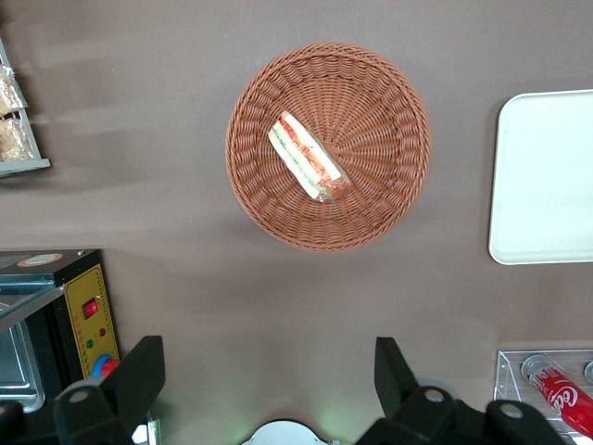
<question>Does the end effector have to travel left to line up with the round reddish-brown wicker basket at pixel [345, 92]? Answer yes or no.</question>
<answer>no</answer>
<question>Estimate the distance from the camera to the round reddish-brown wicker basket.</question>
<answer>0.53 m</answer>
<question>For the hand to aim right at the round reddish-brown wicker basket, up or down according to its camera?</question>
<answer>up</answer>
